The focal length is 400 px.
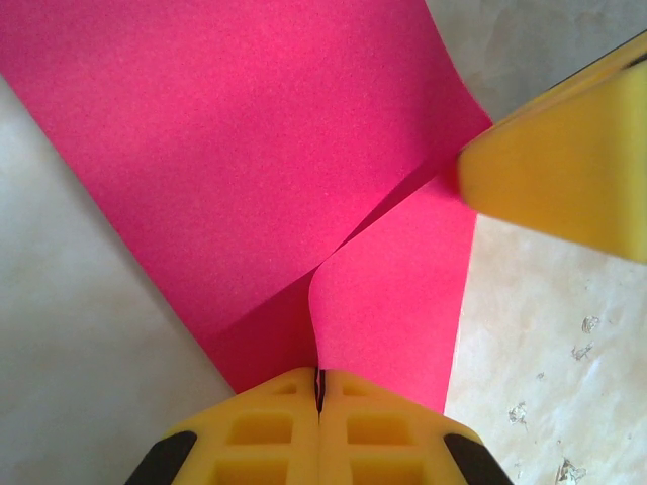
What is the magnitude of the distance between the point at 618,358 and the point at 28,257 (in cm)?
19.6

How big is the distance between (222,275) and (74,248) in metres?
0.028

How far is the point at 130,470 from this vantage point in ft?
0.259

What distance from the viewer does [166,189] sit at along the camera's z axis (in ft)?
0.260

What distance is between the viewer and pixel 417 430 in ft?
0.213

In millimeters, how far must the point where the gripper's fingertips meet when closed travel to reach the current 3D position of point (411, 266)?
40

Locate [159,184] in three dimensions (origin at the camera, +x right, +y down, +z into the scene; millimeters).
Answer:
(-31, -12, 79)

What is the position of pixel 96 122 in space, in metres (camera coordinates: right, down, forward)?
(-0.041, -0.023, 0.074)

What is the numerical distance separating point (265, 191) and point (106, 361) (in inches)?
1.84

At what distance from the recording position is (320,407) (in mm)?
73

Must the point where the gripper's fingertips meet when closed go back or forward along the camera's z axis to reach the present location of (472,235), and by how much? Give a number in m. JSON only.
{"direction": "forward", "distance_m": 0.023}

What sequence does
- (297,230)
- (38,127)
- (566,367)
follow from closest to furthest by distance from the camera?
(38,127) < (297,230) < (566,367)

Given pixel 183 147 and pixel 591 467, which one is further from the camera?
pixel 591 467

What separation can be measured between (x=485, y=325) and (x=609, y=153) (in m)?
0.068

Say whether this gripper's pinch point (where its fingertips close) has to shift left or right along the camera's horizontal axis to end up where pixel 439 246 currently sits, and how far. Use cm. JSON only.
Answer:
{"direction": "right", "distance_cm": 3.3}

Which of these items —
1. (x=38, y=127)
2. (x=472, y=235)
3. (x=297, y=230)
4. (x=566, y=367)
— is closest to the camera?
(x=38, y=127)

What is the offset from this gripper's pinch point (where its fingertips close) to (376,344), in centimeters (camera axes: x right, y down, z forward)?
(1.4, -0.9, 0.8)

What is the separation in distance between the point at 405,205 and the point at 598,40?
107 millimetres

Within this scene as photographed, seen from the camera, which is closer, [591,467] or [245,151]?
[245,151]

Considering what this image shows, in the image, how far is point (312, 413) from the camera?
7.0cm

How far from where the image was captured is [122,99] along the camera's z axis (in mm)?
75

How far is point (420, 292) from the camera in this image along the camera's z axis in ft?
0.354

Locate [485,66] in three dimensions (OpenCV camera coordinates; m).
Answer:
(0.050, -0.054, 0.118)

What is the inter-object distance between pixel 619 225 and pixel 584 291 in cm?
8.8

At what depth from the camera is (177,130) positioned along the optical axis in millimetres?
80

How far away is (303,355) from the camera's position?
0.307ft
